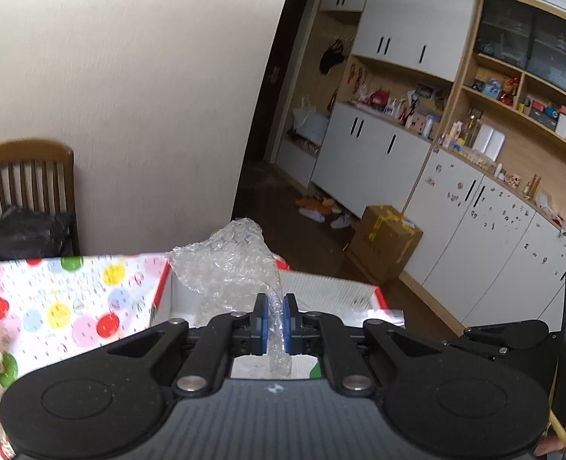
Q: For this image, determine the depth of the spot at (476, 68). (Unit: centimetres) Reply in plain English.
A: The range from the camera to the spot at (476, 68) is 135.9 cm.
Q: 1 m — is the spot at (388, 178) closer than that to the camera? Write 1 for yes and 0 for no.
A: 0
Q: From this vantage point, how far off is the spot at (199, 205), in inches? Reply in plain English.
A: Relative to the camera, the spot at (199, 205) sits at a depth of 48.7 in.
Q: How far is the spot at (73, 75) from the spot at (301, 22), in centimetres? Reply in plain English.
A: The segment joining the spot at (73, 75) and the spot at (301, 22) has a length of 250.8 cm.
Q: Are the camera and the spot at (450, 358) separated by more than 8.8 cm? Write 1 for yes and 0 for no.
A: 0
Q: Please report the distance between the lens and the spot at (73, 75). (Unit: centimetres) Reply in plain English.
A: Seen from the camera, the spot at (73, 75) lies at a depth of 63.5 cm.
